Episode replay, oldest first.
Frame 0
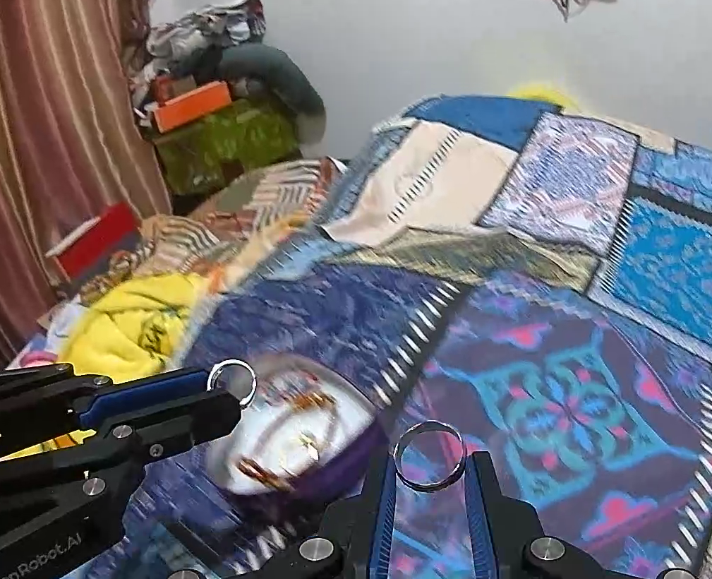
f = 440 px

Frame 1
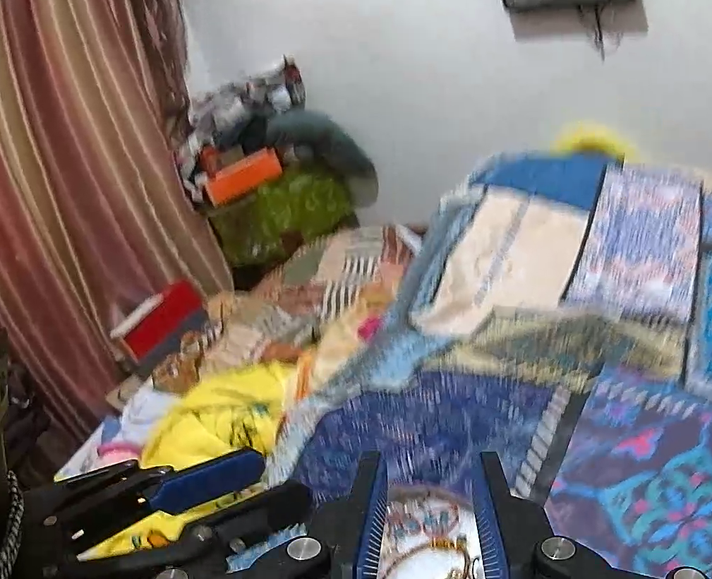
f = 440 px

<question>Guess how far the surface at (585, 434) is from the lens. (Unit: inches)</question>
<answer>The depth of the surface at (585, 434) is 9.7 inches.</answer>
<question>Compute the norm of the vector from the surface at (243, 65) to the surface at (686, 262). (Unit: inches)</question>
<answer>A straight line from the surface at (243, 65) to the surface at (686, 262) would be 78.1 inches long.</answer>
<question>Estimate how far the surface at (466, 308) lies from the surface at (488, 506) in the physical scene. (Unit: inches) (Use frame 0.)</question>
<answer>The distance from the surface at (488, 506) to the surface at (466, 308) is 8.5 inches.</answer>
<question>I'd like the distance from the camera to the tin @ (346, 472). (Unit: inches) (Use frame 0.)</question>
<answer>Judging by eye, the tin @ (346, 472) is 8.3 inches from the camera.</answer>
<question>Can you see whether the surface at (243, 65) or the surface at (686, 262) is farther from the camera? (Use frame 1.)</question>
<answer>Of the surface at (243, 65) and the surface at (686, 262), the more distant from the viewpoint is the surface at (243, 65).</answer>
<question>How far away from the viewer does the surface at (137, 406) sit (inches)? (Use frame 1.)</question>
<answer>The depth of the surface at (137, 406) is 32.2 inches.</answer>
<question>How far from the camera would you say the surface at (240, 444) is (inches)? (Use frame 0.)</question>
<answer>Measured from the camera, the surface at (240, 444) is 8.9 inches away.</answer>
